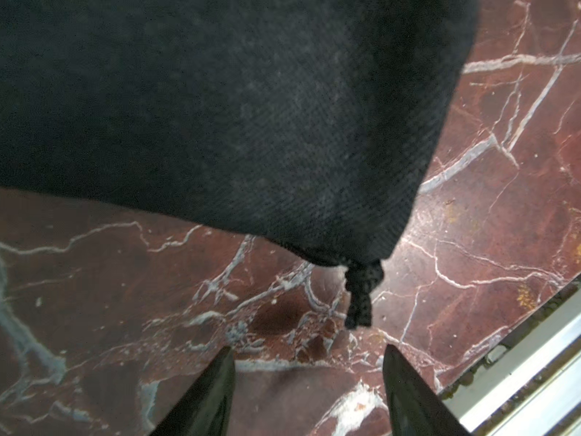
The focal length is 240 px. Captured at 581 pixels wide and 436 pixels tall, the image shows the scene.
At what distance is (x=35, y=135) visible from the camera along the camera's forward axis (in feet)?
0.329

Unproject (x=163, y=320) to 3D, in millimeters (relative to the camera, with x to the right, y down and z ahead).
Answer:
(-59, 45, 120)

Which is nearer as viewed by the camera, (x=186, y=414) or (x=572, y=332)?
(x=186, y=414)

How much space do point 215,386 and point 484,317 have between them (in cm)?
13.7

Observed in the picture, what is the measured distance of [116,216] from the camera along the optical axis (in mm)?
118

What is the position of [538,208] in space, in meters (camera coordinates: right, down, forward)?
(0.137, -0.005, 0.124)

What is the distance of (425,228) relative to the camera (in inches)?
4.81

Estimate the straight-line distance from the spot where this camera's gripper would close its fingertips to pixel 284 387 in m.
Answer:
0.042

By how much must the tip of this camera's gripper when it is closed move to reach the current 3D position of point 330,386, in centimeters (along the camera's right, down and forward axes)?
(1.3, 3.1, 2.9)

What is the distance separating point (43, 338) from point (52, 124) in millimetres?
89

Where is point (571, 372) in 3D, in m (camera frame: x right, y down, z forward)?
(0.161, 0.083, 0.128)

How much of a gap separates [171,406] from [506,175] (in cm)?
20.3

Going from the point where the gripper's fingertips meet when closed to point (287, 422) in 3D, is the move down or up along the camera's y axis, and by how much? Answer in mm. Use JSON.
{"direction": "down", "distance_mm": 46}

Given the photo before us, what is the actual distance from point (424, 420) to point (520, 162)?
134mm

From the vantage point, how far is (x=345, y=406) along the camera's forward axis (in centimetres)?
12.5

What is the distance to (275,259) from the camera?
0.395 feet

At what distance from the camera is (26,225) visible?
11.7 cm

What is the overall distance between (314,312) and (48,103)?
0.134 metres

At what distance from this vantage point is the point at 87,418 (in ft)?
0.397

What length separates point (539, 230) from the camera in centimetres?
12.4

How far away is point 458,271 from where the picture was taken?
0.124 meters

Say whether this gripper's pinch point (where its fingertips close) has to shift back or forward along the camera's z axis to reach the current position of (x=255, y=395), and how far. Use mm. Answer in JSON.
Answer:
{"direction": "forward", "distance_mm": 28}

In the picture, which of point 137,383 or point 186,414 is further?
point 137,383

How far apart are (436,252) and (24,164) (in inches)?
7.34
